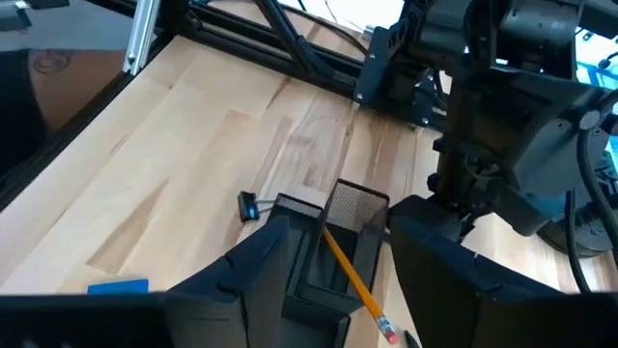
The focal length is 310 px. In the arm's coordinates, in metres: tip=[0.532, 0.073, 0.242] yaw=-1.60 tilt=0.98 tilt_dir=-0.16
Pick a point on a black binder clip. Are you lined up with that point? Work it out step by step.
Black binder clip: pixel (249, 212)
Where the gripper would land if lowered vertically: (275, 331)
Gap right in the picture: about -0.040 m
Gap up in the picture: about 0.120 m
Picture right, in the arm's axes = (cos(yaw), sin(yaw)) = (cos(-1.60), sin(-1.60)) = (-0.029, -1.000)
Picture up, in the arm's axes = (-sin(yaw), cos(yaw)) = (1.000, -0.029)
Move = gap right * picture right + gap up * picture up = -0.040 * (-0.029, -1.000) + 0.120 * (1.000, -0.029) = (0.121, 0.037) m
Goal = tip + move = (0.532, 0.073) + (0.121, 0.037) = (0.653, 0.110) m
Distance to move = sqrt(0.121^2 + 0.037^2) = 0.127 m
Lined up (within 0.02 m)? 0.127 >= 0.02, so no
